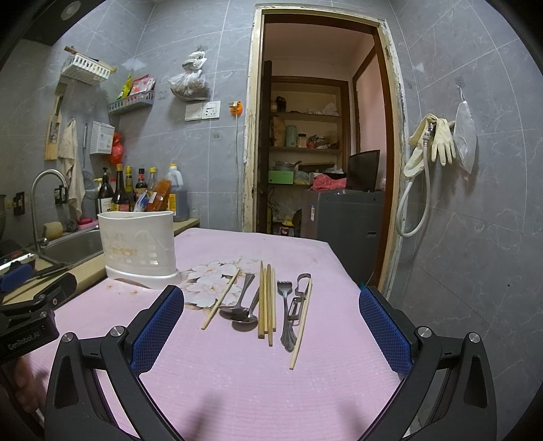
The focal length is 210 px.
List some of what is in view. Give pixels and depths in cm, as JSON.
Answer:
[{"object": "doorway", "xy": [322, 153], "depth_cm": 204.8}, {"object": "fork", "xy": [286, 312], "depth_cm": 27.9}, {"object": "white slotted utensil holder", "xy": [137, 249], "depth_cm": 30.3}, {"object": "mat", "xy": [238, 380], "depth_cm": 16.0}, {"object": "peeler", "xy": [300, 295], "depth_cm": 31.7}]

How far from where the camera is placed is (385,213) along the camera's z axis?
96.3 cm

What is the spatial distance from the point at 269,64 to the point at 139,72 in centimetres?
117.4

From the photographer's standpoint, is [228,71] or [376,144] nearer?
[228,71]

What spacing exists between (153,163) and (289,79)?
68.87 inches

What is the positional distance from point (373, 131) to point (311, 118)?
80.4 centimetres

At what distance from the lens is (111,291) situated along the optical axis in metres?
0.279

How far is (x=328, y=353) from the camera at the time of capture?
196 mm

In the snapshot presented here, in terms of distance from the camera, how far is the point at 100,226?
0.309 m

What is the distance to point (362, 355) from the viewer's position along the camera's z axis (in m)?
0.186

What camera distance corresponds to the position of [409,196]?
808 millimetres

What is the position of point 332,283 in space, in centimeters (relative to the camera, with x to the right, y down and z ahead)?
(11.5, 10.4, 36.2)

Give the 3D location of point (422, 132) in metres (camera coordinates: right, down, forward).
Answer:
(0.649, -0.400, 0.640)

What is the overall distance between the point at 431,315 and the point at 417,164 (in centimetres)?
65.4

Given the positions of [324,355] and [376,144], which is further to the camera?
[376,144]

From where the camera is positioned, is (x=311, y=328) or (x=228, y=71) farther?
(x=228, y=71)

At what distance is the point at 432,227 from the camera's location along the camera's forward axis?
71.8cm

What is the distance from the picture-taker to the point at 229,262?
44.6 cm
